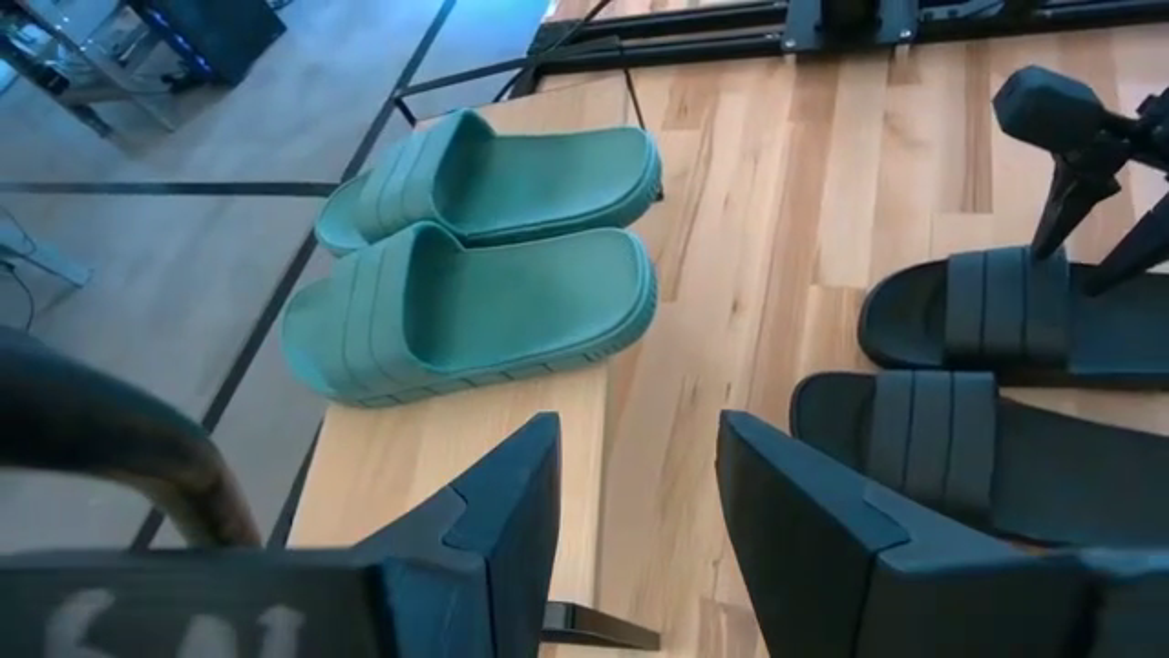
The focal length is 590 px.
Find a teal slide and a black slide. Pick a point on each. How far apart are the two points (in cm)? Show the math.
Teal slide: at (508, 189), depth ~ 42.2 cm
Black slide: at (989, 309), depth ~ 39.4 cm
Difference across the image ~ 33.8 cm
Depth difference = 42.2 - 39.4 = 2.8 cm
Straight-line distance = sqrt(difference across the image**2 + depth difference**2) = sqrt(33.8**2 + 2.8**2) = 33.9 cm
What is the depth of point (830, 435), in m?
0.415
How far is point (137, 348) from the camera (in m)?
2.209
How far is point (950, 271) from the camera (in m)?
0.422
